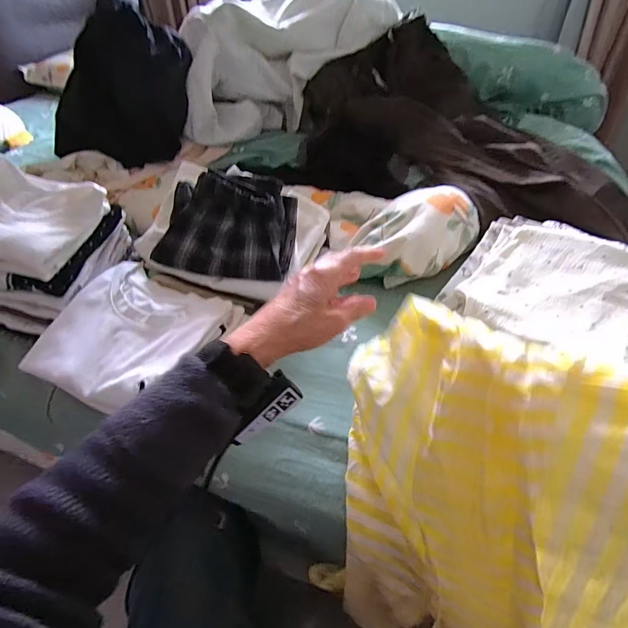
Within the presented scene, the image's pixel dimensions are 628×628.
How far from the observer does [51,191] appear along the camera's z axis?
0.553 metres

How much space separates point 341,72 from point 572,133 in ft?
1.738

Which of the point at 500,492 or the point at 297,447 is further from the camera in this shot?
the point at 297,447

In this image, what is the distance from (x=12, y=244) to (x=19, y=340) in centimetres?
18.6

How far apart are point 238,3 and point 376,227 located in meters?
0.609

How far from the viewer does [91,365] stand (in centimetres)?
47.5

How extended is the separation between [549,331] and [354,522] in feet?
1.193

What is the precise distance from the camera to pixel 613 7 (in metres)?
1.323

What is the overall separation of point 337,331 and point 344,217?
1.410ft

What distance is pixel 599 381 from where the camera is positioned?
0.996 feet

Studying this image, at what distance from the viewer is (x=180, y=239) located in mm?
567

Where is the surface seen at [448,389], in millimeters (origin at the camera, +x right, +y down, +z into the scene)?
(123, 69, 338)

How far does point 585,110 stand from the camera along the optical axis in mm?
1007

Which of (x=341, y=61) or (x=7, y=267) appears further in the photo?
(x=341, y=61)

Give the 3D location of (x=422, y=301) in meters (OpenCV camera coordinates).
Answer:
(0.115, -0.014, 0.393)

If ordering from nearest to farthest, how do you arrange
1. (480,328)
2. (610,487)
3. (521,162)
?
(610,487) → (480,328) → (521,162)

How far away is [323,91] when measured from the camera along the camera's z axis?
819 millimetres

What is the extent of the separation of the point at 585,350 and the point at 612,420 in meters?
0.227

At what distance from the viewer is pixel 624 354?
0.469 m

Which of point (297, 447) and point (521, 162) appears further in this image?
point (521, 162)

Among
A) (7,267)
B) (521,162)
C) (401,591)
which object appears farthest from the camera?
(521,162)

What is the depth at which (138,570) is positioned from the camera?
0.462 metres

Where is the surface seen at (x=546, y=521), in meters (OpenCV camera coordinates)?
(0.189, 0.168, 0.302)
